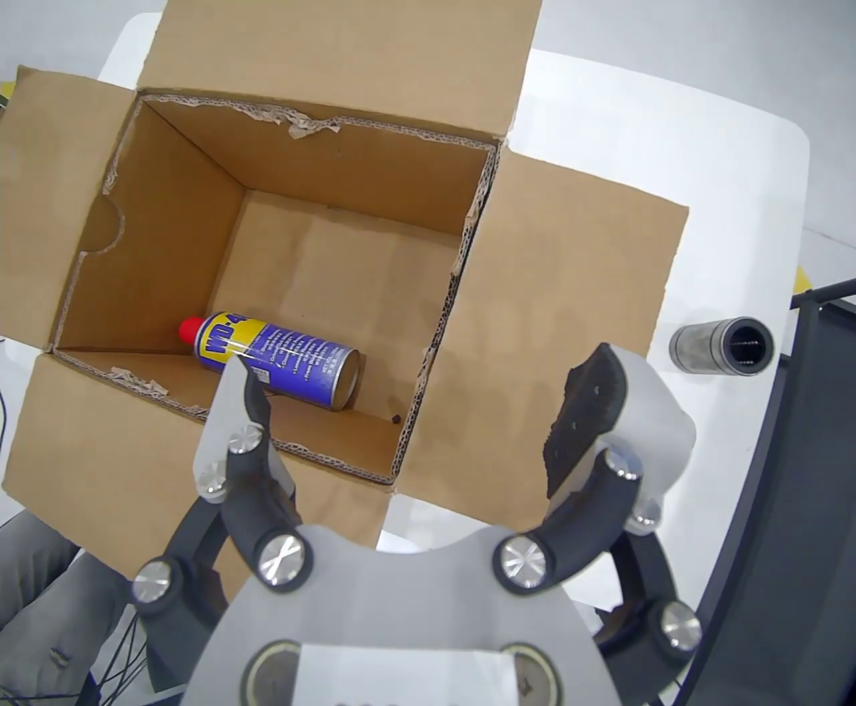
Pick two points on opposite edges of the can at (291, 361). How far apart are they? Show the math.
True size ≈ 19.8 cm
Opposite edges: (181, 325), (356, 383)
Size in the image = √((356 − 181)² + (383 − 325)²) = 184 px
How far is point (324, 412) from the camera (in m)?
0.30
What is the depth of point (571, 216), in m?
0.19
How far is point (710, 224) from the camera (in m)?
0.33
